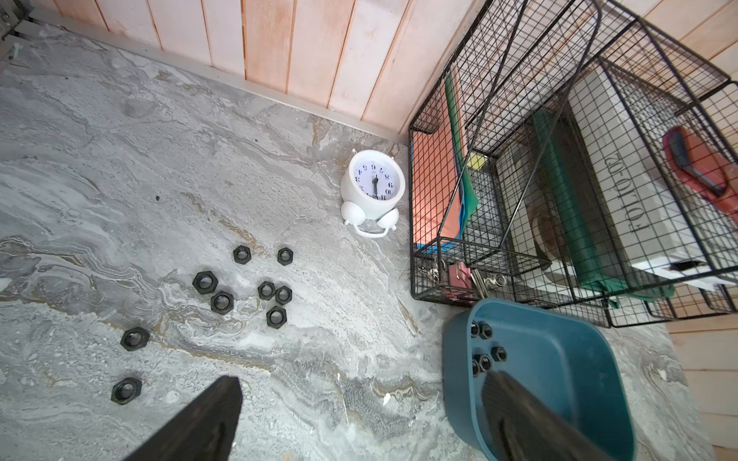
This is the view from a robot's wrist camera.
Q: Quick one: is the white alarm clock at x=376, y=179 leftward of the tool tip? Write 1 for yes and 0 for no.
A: 0
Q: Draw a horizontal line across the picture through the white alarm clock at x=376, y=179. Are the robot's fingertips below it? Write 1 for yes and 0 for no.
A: 1
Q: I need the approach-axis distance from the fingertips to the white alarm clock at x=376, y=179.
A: Around 29.7 cm
